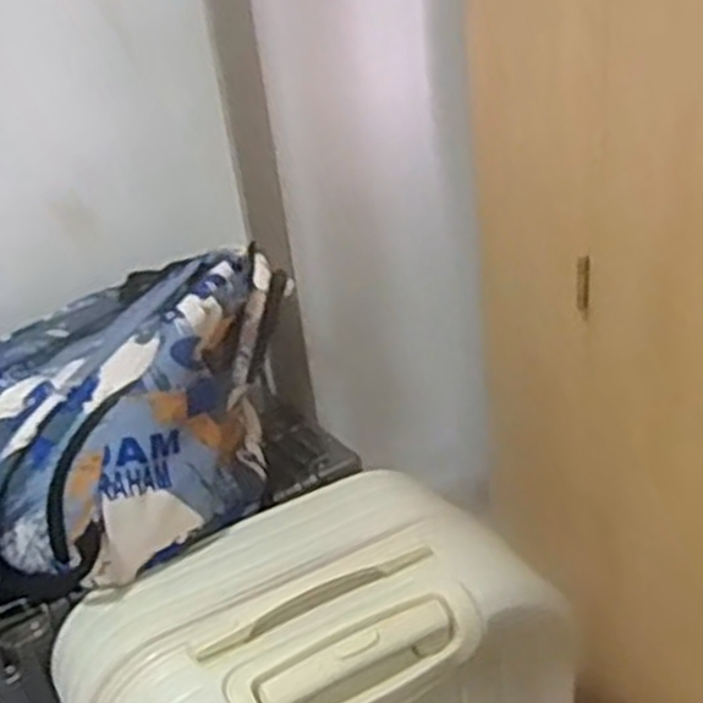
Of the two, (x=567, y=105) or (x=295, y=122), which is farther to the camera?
(x=295, y=122)

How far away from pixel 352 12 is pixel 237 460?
541 millimetres

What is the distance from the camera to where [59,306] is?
1.121m

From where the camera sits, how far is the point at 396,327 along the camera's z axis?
4.085ft

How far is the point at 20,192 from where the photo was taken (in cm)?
108.9

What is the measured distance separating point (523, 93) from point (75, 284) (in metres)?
0.534

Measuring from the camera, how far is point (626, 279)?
32.27 inches

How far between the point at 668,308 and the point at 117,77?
631mm

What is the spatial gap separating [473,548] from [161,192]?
1.805 feet

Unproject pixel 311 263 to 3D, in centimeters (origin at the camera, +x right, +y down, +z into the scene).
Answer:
(-4.9, -10.2, 120.7)

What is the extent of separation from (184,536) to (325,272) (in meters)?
0.459

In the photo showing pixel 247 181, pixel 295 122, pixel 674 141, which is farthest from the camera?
pixel 295 122

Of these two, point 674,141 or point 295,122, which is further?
point 295,122

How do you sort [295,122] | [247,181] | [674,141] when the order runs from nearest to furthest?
1. [674,141]
2. [247,181]
3. [295,122]

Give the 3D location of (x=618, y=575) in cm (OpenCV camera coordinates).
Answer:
(26.7, 22.5, 94.7)

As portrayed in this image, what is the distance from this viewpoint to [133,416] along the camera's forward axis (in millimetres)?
810

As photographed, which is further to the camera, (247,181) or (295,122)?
(295,122)

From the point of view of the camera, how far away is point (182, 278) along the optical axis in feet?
3.324

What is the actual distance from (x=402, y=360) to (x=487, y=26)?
0.442 m

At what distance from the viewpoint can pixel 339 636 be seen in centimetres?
73.5

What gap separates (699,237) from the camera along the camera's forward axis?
0.711 meters

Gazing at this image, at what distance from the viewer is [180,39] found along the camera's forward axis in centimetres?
107.1

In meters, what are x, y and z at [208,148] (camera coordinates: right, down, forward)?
(-0.156, -0.216, 1.107)
